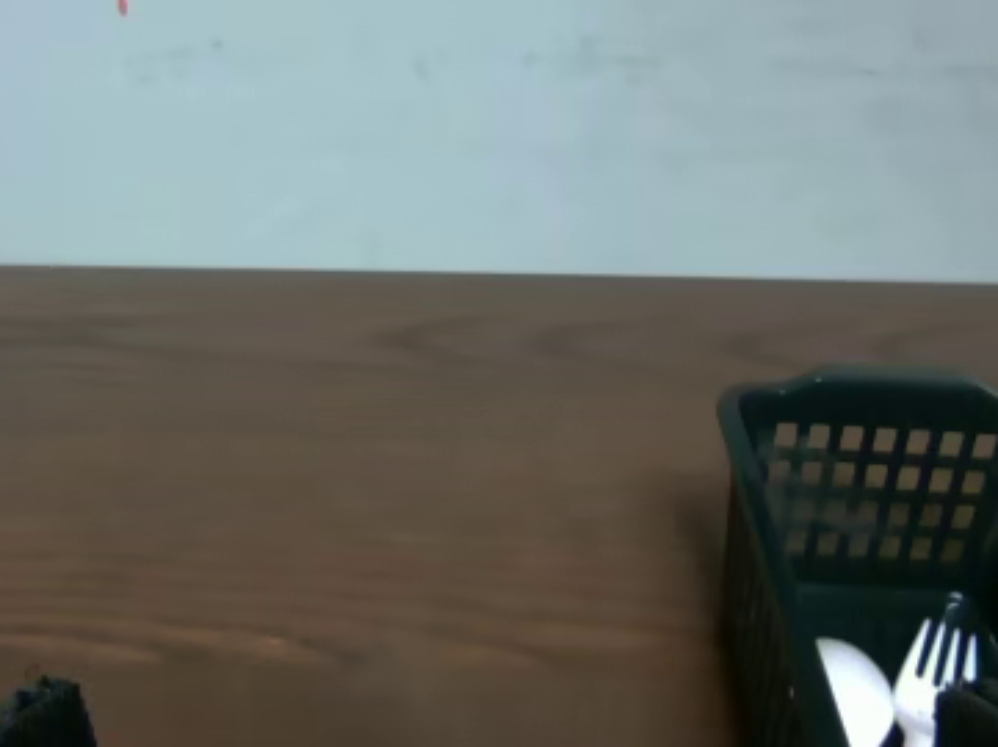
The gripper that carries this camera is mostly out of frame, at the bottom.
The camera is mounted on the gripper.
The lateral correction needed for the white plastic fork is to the right.
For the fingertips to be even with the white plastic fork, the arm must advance 7.1 in.
